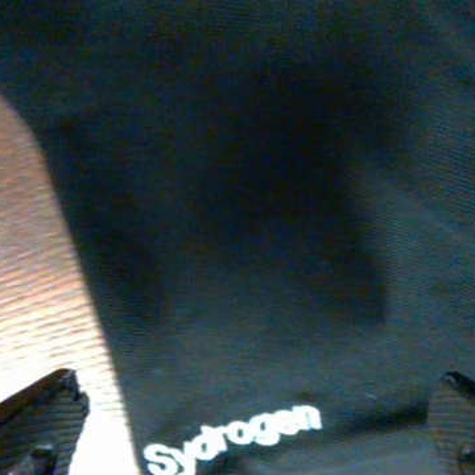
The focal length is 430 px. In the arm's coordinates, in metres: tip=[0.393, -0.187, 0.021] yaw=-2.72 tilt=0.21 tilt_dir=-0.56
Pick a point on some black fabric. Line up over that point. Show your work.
Black fabric: pixel (367, 178)
Going straight down, the gripper lands at: (267, 333)
Gap right in the image: about 0.025 m
Gap up in the image: about 0.045 m
Image right, in the arm's axes = (cos(yaw), sin(yaw)) = (cos(-2.72), sin(-2.72)) = (-0.912, -0.409)
Image up, in the arm's axes = (-sin(yaw), cos(yaw)) = (0.409, -0.912)
Move = gap right * image right + gap up * image up = 0.025 * (-0.912, -0.409) + 0.045 * (0.409, -0.912) = (-0.004, -0.051) m
Target = tip + move = (0.393, -0.187) + (-0.004, -0.051) = (0.389, -0.238) m
Length of the move = sqrt((-0.004)^2 + (-0.051)^2) = 0.051 m
Lined up before the move (within 0.02 m)? 0.051 >= 0.02, so no
